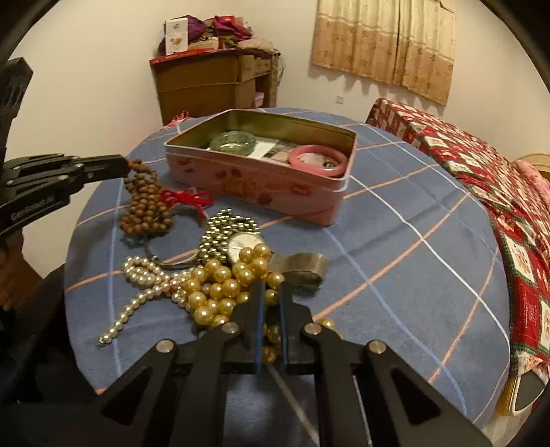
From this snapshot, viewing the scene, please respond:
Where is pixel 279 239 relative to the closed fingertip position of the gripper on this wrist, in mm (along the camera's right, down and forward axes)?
(8, -32, 43)

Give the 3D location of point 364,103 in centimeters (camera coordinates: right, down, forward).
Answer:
(101.6, -138.7, 175.6)

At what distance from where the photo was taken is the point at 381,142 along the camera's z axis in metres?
0.330

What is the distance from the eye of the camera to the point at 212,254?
14.2cm

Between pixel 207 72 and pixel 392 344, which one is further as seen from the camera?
pixel 207 72

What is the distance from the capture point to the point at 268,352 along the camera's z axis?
99mm

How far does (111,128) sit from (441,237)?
1.329 m

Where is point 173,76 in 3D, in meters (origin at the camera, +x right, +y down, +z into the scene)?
(-0.593, -0.981, 0.936)

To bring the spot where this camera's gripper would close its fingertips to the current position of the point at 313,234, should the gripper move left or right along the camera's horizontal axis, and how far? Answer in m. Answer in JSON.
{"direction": "right", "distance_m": 0.038}

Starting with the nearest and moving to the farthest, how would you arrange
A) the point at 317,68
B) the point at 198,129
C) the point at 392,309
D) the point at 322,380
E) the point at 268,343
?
the point at 322,380, the point at 268,343, the point at 392,309, the point at 198,129, the point at 317,68

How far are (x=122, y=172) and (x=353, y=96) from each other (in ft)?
7.703

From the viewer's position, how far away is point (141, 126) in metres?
1.015

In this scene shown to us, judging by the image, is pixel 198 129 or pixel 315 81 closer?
pixel 198 129

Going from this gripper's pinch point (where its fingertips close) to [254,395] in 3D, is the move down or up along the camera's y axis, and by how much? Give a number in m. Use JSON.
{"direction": "down", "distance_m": 0.050}

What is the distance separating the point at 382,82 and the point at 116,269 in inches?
93.13

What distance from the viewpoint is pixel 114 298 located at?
119mm

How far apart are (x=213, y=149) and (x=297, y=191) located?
0.148 m

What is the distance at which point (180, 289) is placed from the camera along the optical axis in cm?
12.8

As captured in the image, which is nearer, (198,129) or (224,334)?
(224,334)

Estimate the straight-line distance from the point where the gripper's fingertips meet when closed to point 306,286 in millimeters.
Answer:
29

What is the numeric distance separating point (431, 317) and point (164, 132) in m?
0.460

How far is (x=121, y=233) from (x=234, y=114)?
0.244 metres

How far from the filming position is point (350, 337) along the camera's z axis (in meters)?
0.116

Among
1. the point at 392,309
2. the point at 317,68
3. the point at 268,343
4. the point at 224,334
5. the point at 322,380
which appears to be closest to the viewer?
the point at 322,380

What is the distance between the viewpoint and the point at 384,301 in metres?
0.133

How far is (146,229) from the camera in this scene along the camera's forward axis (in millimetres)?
156

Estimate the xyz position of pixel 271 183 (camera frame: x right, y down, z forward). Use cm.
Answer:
(0.3, -4.4, 17.7)
